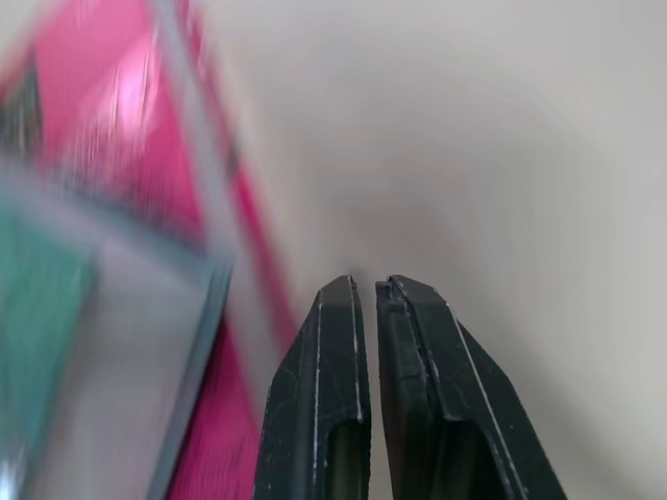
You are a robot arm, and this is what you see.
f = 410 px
Can you tell how much farther the camera is from the point at (176, 88) than from the point at (415, 377)?
1: 2.9 cm
2: 1.7 cm
3: 4.9 cm
4: 8.4 cm
4: 8.4 cm
Which sits in front relative to the camera, the point at (327, 347) or the point at (176, 170)?
1: the point at (176, 170)
2: the point at (327, 347)
2: the point at (327, 347)
What's nearer the camera in this picture, the pink book at (126, 136) or the point at (293, 357)?
1: the point at (293, 357)
2: the pink book at (126, 136)
1: the point at (293, 357)
Estimate how far from the lens the point at (449, 355) is.
1: 3.3 cm
2: 0.9 cm
3: 1.7 cm
4: 6.4 cm
4: 6.4 cm
quick q: the point at (491, 379) under 4.7 cm from the cam?
1: Yes
2: No
2: No
Determine the distance from the pink book at (126, 136) to the point at (293, 357).
1: 5.7 cm
2: 59.1 cm
3: 27.1 cm
4: 12.4 cm
4: 12.4 cm
